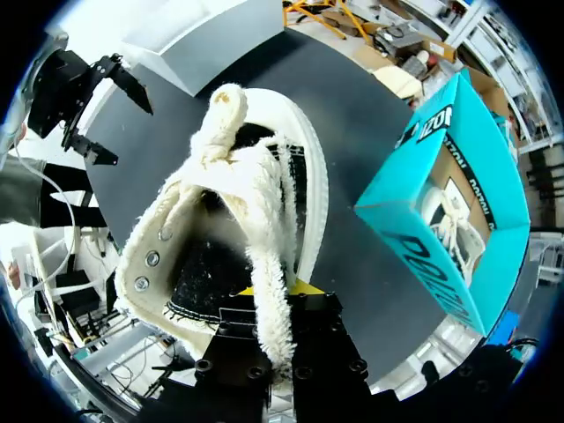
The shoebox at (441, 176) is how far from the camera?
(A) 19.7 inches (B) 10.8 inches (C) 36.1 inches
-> (B) 10.8 inches
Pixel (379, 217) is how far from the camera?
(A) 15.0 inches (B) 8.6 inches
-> (B) 8.6 inches
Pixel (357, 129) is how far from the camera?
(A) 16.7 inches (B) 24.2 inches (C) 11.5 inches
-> (C) 11.5 inches
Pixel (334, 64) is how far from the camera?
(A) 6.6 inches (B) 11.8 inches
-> (B) 11.8 inches
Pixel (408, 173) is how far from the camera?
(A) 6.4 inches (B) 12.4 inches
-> (A) 6.4 inches
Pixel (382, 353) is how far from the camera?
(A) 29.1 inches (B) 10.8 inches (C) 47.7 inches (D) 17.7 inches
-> (B) 10.8 inches
